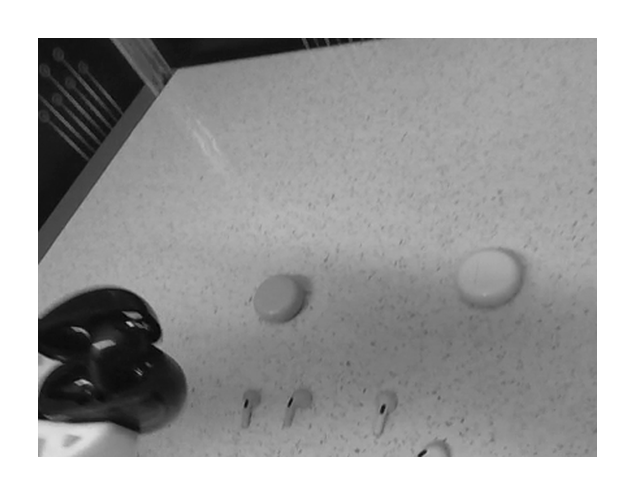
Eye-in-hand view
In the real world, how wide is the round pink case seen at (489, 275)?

about 1.9 inches

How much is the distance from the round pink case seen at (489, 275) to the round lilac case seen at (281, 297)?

about 7.2 inches

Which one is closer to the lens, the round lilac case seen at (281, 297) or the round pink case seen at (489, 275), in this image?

the round pink case

